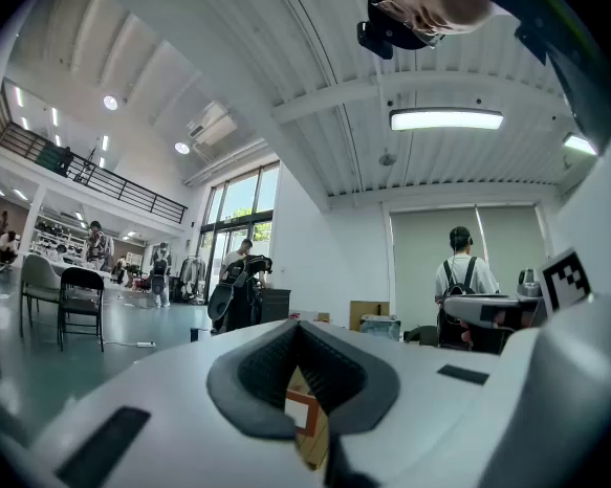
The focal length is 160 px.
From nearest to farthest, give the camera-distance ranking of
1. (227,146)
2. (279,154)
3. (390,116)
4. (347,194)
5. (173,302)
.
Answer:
(390,116) < (279,154) < (347,194) < (173,302) < (227,146)

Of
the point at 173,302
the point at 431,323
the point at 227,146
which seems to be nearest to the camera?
the point at 431,323

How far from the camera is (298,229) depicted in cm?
325.8

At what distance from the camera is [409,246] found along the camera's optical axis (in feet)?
8.011

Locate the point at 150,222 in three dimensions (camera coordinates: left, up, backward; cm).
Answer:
(563.2, 82.2, -427.1)

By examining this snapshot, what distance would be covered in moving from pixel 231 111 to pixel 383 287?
5630mm

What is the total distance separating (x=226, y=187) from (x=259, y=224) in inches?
101.97

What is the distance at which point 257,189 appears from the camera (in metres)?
4.575

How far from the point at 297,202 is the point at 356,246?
1.627 m

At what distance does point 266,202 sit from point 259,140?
189.5cm

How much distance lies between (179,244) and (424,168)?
7.710 metres

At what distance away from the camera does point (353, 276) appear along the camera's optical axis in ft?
8.492

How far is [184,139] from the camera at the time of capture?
4106 mm

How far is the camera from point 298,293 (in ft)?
9.492

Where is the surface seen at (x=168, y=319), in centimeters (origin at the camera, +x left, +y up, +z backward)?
(259.4, -145.1, -221.5)

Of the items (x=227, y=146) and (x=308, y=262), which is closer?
(x=308, y=262)

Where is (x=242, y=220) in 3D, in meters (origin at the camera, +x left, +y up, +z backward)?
(1.830, 0.697, -4.381)

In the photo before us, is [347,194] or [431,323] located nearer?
[431,323]

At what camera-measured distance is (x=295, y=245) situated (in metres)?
3.195

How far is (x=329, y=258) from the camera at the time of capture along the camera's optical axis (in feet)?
9.321

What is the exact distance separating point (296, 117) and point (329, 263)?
2245mm

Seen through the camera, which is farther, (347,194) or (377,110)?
(347,194)

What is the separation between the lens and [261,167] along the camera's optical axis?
15.783ft
